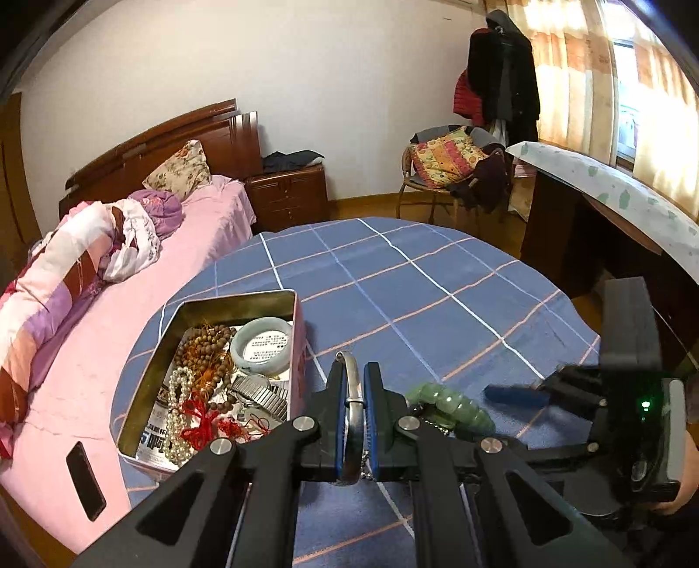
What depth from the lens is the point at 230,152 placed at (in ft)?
4.842

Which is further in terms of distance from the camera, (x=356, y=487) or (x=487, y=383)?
(x=487, y=383)

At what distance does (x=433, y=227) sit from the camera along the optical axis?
45.3 cm

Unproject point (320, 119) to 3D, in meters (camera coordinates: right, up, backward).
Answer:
(-0.236, 1.376, -1.683)

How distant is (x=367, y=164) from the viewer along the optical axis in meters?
2.002

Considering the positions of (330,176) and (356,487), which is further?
(330,176)

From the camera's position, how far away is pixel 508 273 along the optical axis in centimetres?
33.7

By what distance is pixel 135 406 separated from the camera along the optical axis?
162mm

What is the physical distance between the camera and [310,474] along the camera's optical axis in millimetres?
65

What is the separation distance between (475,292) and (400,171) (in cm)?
210.8

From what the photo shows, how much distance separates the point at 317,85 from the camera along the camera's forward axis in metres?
1.505

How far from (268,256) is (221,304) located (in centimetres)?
15.0

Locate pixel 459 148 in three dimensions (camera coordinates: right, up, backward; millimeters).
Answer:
(613, 874, -1272)

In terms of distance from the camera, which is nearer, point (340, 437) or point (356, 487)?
point (340, 437)

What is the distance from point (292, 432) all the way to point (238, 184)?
1.753 meters

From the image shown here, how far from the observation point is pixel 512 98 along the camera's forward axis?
1141 millimetres

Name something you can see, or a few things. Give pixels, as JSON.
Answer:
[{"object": "pink tin", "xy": [302, 350]}, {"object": "silver bangle", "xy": [353, 385]}, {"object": "pale bangle", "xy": [261, 345]}]

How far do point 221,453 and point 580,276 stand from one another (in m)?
1.601
